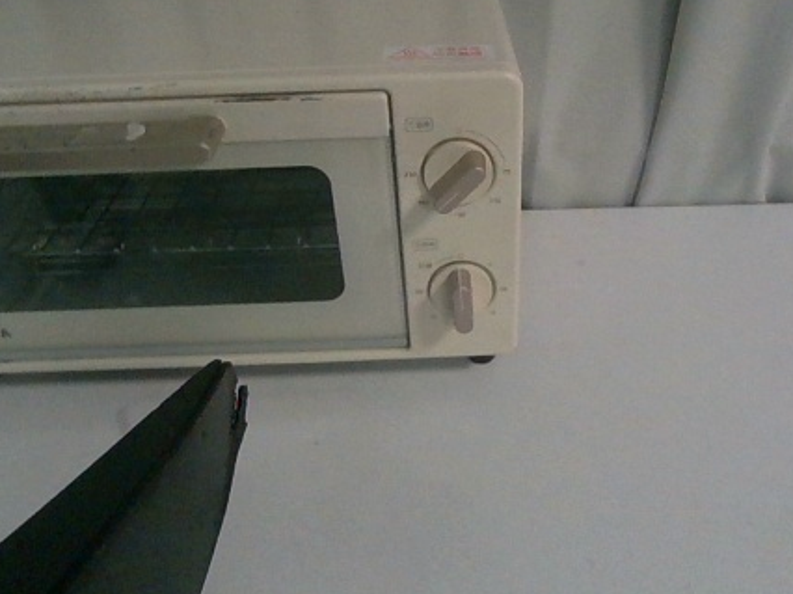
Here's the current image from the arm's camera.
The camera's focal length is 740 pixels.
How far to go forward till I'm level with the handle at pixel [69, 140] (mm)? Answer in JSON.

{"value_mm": 231}

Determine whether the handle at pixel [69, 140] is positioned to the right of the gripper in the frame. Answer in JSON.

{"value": false}

